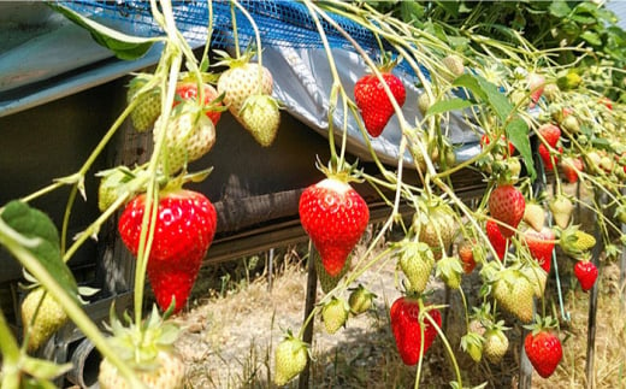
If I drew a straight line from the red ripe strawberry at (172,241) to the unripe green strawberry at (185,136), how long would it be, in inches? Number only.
1.8
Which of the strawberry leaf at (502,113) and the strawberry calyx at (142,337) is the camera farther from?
strawberry leaf
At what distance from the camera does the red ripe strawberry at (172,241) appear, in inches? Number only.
17.5
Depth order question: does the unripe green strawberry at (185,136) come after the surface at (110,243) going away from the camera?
No
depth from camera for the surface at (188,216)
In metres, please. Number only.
0.451
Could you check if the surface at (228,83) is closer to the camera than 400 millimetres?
No
